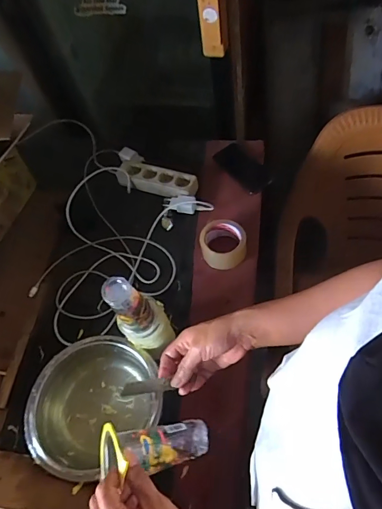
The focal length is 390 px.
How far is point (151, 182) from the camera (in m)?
0.94
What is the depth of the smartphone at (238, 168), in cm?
96.8
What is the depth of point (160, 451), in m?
0.43
